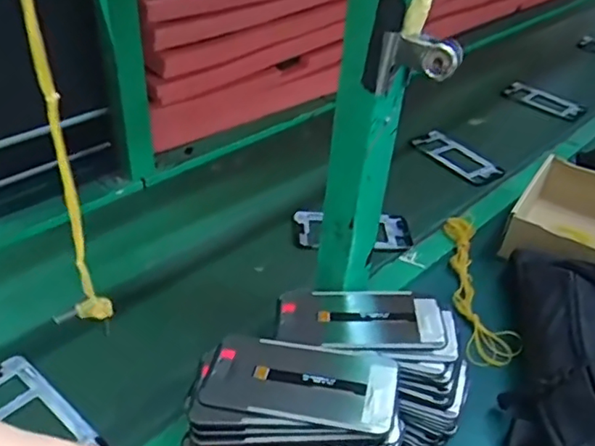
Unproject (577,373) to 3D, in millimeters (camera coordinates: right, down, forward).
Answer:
(251, 135, 521)

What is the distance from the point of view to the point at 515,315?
0.644 metres

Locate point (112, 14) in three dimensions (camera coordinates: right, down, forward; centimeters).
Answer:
(-22.0, -24.8, 69.2)

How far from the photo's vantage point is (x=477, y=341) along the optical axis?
25.64 inches

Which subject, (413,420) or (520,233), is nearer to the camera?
(413,420)

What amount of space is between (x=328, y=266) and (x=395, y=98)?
0.190 meters

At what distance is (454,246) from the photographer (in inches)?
30.22

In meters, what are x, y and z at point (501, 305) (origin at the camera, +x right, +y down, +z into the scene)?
(0.232, 0.094, 0.663)

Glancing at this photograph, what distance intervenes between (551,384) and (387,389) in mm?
173

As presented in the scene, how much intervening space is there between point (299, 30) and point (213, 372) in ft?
1.932

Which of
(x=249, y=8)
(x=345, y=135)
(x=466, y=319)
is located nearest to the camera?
(x=345, y=135)

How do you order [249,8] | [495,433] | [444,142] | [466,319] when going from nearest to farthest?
[495,433]
[466,319]
[249,8]
[444,142]

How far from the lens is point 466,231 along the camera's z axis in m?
0.776

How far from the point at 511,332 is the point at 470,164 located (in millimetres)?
404

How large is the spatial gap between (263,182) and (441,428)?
0.535 metres

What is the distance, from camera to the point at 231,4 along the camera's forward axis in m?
0.943

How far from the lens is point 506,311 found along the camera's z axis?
2.136ft

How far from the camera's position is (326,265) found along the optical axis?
0.590 m

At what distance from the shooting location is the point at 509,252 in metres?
0.748

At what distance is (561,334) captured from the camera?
57.5 centimetres

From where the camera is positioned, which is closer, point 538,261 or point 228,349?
point 228,349

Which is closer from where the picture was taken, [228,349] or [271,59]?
[228,349]

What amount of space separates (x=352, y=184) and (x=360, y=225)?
0.188ft
